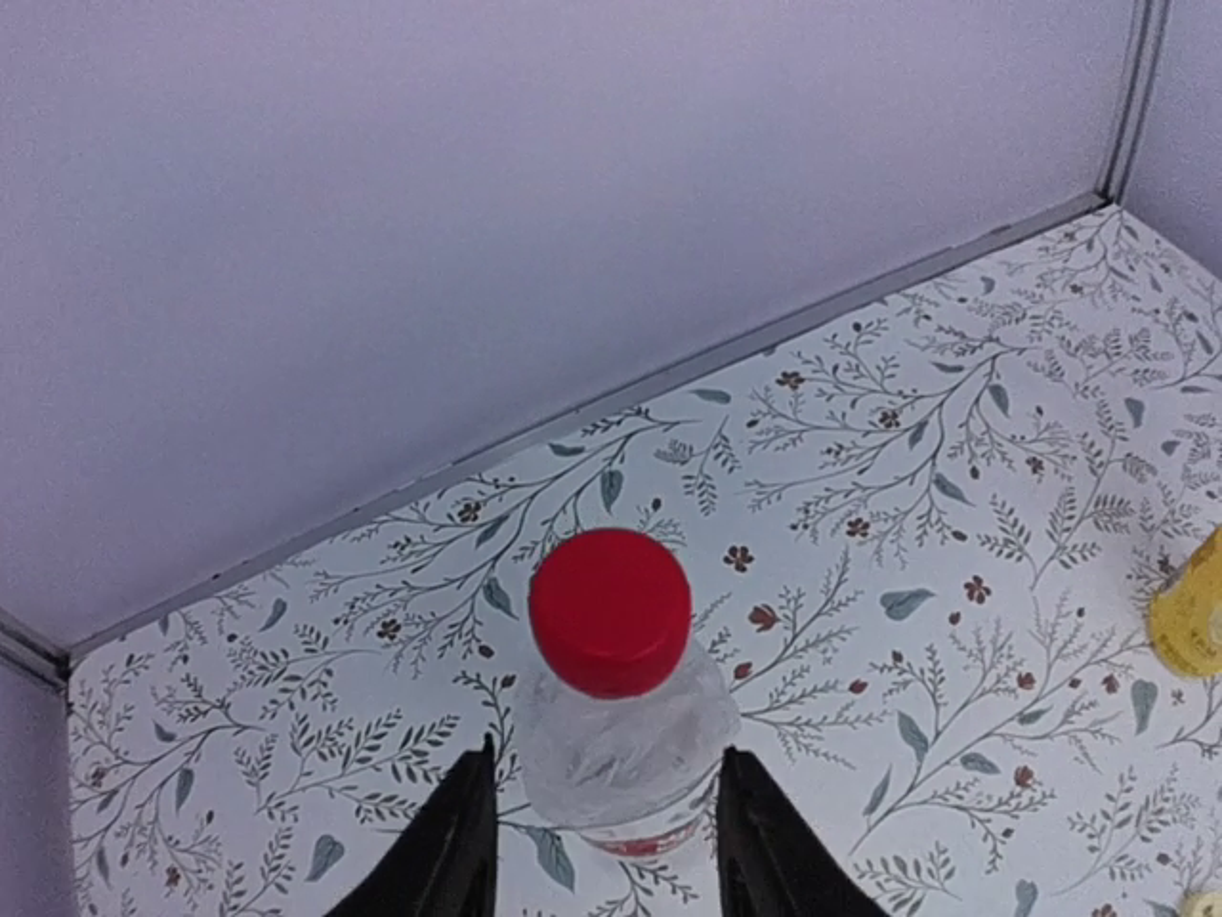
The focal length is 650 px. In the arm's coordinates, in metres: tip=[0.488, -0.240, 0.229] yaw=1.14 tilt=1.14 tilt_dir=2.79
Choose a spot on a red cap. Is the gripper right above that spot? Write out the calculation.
Red cap: pixel (608, 593)
Spot straight below the gripper: (646, 824)
Error right in the image: about 0.001 m
Error up in the image: about 0.034 m
Image right, in the arm's axes = (cos(yaw), sin(yaw)) = (cos(1.14), sin(1.14)) = (0.418, 0.909)
Image up, in the arm's axes = (-sin(yaw), cos(yaw)) = (-0.909, 0.418)
Move = error right * image right + error up * image up = 0.001 * (0.418, 0.909) + 0.034 * (-0.909, 0.418) = (-0.030, 0.015) m
New position = tip + move = (0.488, -0.240) + (-0.030, 0.015) = (0.458, -0.225) m
Length of the move = sqrt((-0.030)^2 + 0.015^2) = 0.034 m
Lined up (within 0.02 m)? 0.034 >= 0.02, so no
